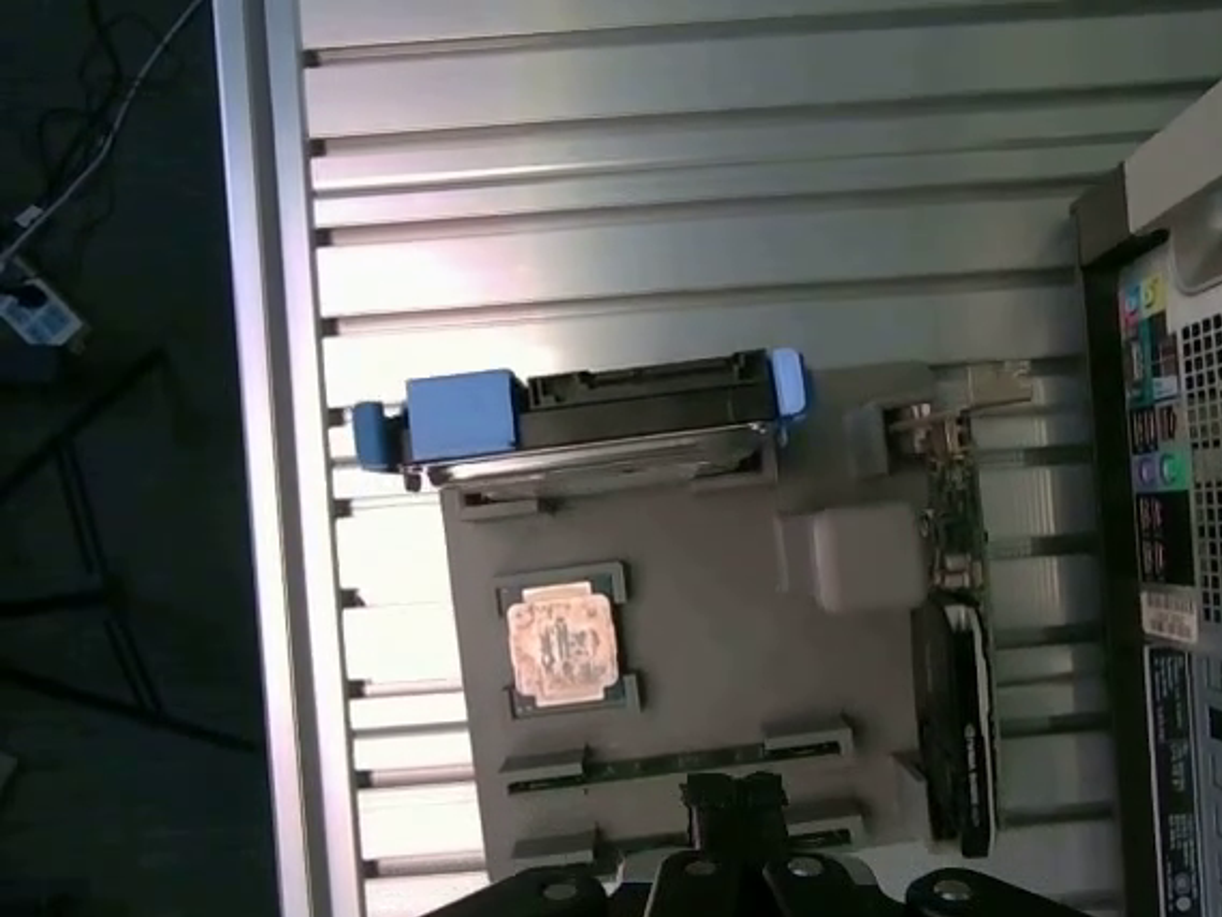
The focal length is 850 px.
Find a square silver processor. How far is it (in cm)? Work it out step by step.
Location: (561, 628)
Opposite edges: (556, 584), (570, 704)
Apparent size = √((570 - 556)² + (704 - 584)²) = 121 px
Real size ≈ 5.0 cm
Depth = focal length × real size / apparent size = 850 × 5.0 / 121 = 35.1 cm
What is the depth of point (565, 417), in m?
0.215
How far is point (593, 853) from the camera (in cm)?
34.7
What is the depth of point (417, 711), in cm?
37.1
